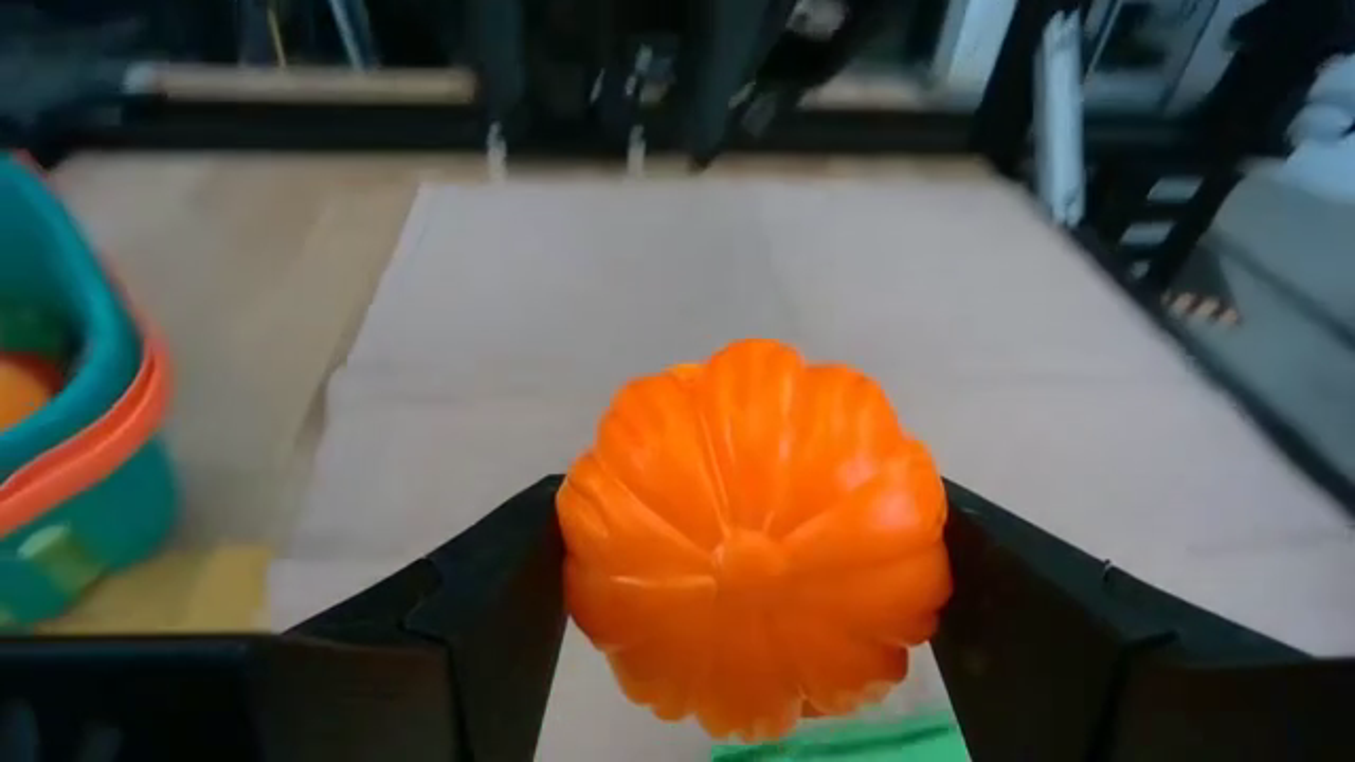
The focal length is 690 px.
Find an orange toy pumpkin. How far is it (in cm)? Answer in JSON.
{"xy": [750, 536], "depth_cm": 7.5}
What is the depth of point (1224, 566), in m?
0.286
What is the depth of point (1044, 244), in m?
0.480
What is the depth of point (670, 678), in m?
0.080
